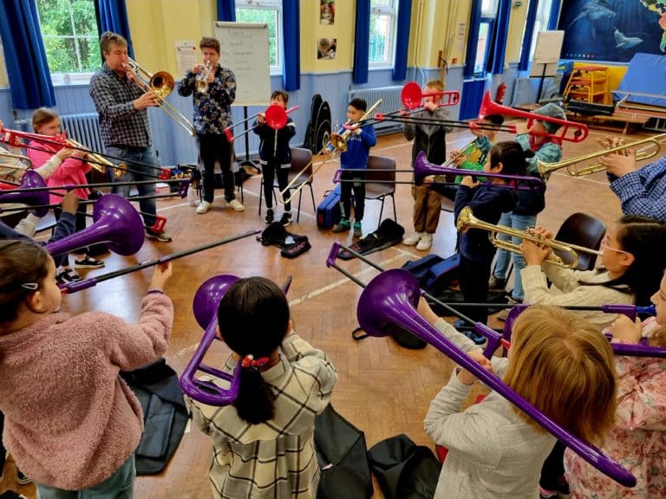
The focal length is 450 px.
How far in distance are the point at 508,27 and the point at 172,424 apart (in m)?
12.6

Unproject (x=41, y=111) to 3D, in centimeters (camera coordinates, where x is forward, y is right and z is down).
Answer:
(355, -228, -108)

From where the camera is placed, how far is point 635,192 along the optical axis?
243cm

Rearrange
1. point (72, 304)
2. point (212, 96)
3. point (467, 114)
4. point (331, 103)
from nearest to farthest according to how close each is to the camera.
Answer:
point (72, 304) < point (212, 96) < point (331, 103) < point (467, 114)

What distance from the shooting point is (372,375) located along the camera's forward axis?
300cm

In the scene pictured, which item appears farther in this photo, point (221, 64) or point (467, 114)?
point (467, 114)

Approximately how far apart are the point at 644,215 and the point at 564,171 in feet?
19.7

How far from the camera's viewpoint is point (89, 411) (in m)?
1.37

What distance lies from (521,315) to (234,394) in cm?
81

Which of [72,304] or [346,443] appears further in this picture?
[72,304]

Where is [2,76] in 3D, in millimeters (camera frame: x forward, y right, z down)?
(5414, -3937, -2059)

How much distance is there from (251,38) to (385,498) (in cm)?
590

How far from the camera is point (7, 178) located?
317cm

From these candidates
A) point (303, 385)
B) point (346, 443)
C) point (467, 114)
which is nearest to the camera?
point (303, 385)

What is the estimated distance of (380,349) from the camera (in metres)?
3.24

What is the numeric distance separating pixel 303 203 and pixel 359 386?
11.2ft

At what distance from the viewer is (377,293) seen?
168cm

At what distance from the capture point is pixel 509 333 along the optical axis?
1.59 meters

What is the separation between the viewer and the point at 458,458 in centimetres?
141

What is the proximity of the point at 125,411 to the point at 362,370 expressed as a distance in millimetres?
1785

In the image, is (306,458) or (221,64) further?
(221,64)

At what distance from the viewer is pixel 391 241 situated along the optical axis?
4.83 meters

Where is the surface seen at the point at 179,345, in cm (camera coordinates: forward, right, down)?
(320, -108, 67)
